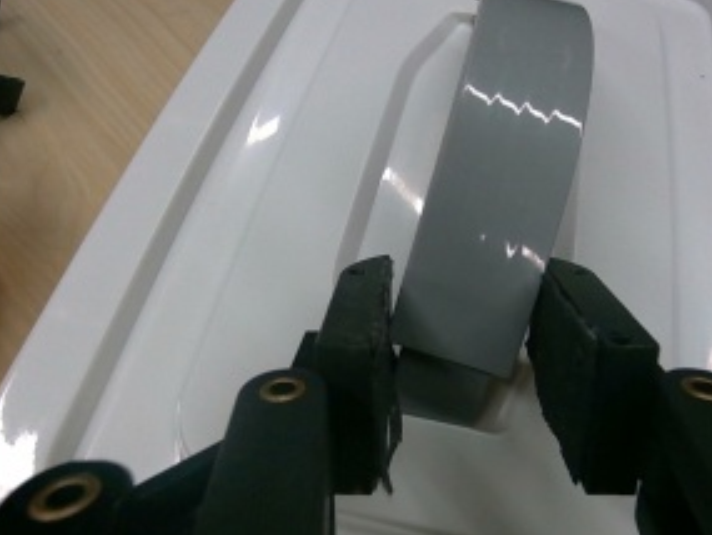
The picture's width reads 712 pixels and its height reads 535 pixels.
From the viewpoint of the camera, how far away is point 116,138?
0.34m

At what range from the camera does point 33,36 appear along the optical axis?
394mm

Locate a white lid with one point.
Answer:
[198,216]

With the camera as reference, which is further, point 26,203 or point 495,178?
point 26,203

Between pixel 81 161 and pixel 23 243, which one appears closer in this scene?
pixel 23 243

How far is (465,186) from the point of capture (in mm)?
96

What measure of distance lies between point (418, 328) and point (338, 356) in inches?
1.05

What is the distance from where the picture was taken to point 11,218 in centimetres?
31.4

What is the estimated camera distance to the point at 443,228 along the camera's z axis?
0.10 meters

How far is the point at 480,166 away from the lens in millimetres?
97

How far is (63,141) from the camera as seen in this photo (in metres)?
0.34

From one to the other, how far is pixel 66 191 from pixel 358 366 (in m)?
0.30

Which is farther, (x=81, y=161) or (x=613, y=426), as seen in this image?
(x=81, y=161)

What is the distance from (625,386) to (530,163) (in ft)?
0.15

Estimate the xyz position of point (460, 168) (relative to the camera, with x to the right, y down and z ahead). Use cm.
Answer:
(1.9, -1.8, 9.7)

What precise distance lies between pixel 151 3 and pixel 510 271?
1.313 feet

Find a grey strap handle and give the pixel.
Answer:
(513, 153)

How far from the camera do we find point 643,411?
7.0 cm

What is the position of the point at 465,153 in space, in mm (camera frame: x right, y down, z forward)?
(20, -21, 97)
